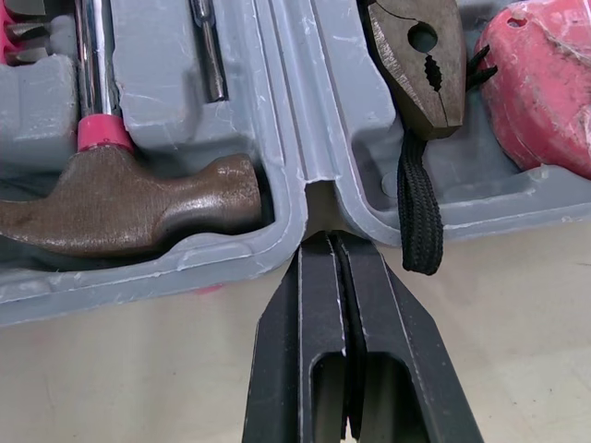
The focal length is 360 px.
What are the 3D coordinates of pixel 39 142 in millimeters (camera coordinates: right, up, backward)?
(-64, 19, -87)

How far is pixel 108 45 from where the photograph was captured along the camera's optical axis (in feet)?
0.306

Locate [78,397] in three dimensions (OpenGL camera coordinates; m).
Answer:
(-0.056, -0.045, -0.090)

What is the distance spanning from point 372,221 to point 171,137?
5.3 cm

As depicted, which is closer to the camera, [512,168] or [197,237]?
[197,237]

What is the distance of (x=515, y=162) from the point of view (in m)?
0.100

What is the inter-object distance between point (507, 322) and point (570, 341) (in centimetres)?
1.7

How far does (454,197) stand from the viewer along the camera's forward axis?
0.095 m

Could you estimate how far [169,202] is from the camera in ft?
0.271

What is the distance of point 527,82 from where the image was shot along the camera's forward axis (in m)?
0.090

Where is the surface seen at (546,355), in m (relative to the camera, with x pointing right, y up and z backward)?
(0.068, -0.037, -0.097)

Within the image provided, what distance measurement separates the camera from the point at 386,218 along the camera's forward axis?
81mm

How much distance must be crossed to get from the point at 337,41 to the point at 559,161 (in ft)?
0.208

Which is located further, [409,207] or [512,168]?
[512,168]

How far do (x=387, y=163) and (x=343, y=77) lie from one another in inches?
0.98

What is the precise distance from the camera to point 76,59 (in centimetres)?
9.4

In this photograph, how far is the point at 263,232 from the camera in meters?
0.076

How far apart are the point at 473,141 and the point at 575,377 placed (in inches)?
2.77

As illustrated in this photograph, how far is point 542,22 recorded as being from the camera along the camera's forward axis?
3.60 inches

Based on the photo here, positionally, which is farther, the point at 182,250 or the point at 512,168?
the point at 512,168
